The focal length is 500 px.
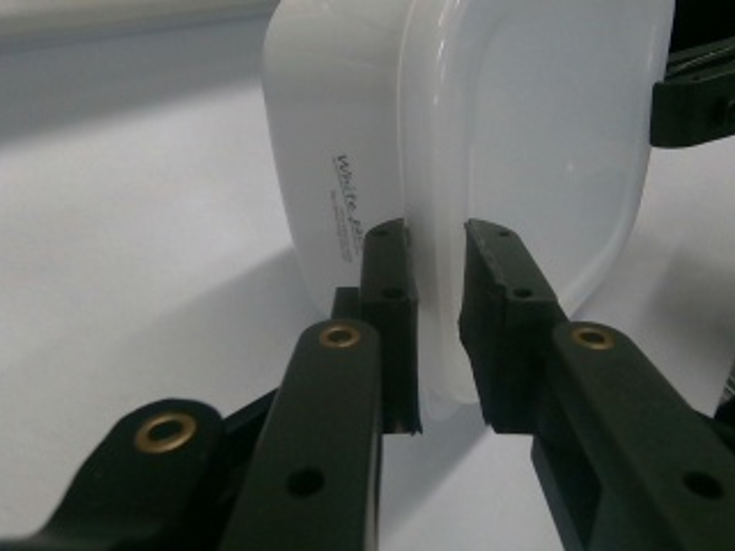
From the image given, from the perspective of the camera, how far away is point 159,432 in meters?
0.062

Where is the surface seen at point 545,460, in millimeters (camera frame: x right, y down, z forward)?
(28, 29, 77)

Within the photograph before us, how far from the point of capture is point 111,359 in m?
0.154

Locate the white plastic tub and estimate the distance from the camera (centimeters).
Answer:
(458, 148), 10.0 centimeters

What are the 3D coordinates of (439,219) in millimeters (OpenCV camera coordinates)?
(15, -12, 104)

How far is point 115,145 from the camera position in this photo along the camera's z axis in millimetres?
197

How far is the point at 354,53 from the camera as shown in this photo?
10.7 centimetres

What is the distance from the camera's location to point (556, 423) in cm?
7.4

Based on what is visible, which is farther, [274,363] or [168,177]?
[168,177]

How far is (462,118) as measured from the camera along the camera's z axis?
0.099 m

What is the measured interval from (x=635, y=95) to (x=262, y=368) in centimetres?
15.8

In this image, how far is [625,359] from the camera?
0.067 m

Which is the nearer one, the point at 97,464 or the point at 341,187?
the point at 97,464

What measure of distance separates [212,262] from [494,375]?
12.8 cm

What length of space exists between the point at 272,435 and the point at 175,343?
4.58 inches

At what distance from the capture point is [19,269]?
0.160 m

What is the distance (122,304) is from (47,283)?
2.2cm

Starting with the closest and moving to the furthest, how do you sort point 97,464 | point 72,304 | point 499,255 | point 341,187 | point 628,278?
point 97,464 < point 499,255 < point 341,187 < point 72,304 < point 628,278
